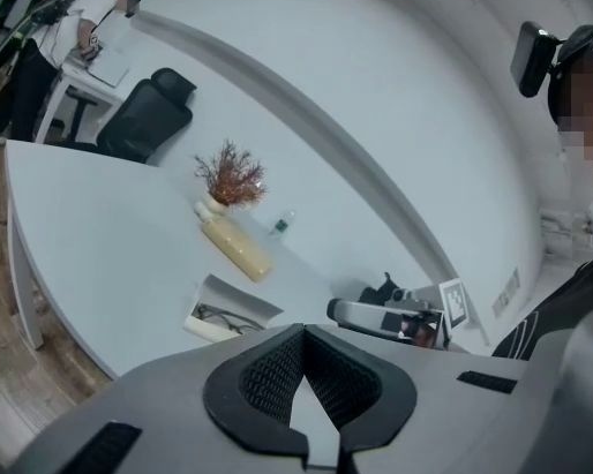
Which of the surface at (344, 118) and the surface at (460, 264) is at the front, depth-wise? The surface at (344, 118)
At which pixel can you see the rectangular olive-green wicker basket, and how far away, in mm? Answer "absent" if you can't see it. absent
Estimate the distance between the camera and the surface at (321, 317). 588 mm
